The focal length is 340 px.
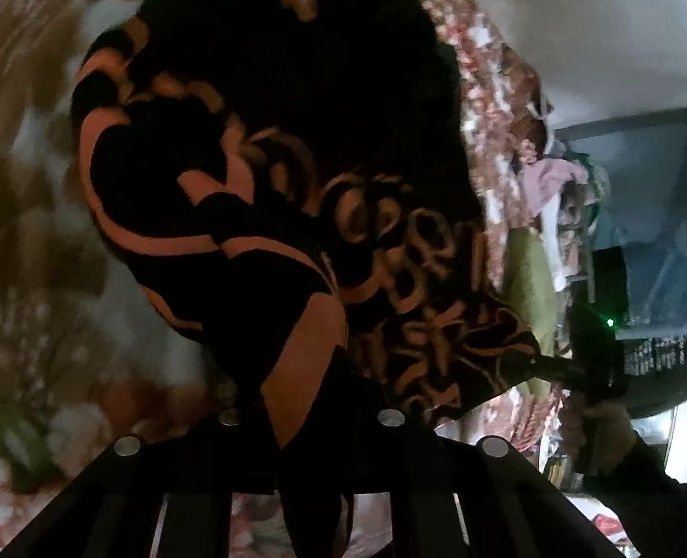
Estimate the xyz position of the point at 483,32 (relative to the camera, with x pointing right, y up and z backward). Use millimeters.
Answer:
(421, 693, -715)

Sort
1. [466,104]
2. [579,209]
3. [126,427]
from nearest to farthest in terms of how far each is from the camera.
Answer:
[126,427], [466,104], [579,209]

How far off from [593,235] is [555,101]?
57.9cm

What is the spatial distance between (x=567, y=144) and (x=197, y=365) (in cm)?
160.3

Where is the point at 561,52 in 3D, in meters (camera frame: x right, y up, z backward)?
(0.771, 0.751, -0.777)

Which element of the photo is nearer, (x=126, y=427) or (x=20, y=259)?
(x=20, y=259)

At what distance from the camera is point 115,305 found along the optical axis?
155 mm

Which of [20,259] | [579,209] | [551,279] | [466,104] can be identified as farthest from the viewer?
[579,209]

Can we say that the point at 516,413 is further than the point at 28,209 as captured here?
Yes

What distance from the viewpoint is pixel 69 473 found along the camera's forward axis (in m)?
0.120

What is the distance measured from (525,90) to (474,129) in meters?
0.533

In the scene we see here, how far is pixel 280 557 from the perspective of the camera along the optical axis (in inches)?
8.80

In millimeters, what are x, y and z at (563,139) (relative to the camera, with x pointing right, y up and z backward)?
(995, 600, -1180)

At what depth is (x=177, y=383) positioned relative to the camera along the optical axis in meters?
0.178

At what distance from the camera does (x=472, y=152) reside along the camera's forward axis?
2.109 feet

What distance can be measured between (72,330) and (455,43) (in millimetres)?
898

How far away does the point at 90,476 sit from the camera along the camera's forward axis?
5.9 cm

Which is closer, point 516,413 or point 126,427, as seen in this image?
point 126,427

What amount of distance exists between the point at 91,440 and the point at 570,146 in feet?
5.626

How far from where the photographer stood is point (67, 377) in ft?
0.425

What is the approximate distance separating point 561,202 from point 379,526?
134.2 centimetres

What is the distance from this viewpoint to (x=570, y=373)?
31.5 cm

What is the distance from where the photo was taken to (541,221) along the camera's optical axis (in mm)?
1036
